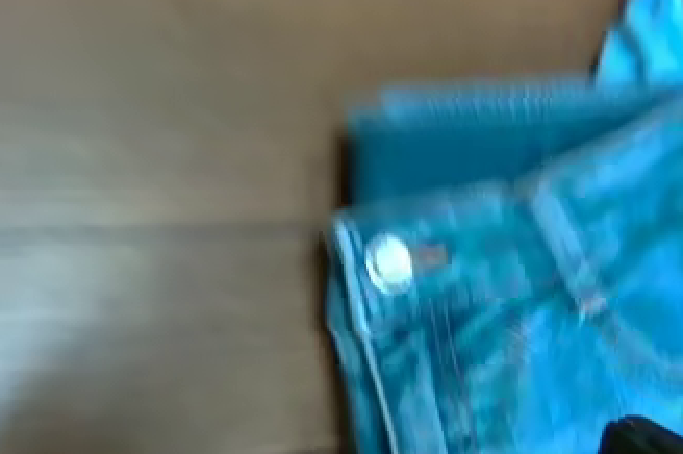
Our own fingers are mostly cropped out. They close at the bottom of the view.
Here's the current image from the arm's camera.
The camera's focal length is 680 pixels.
measured fingertip distance to the metal button at (390, 265) ... 13.4 centimeters.
measured fingertip distance to the jeans at (661, 311) ... 19.6 centimeters.
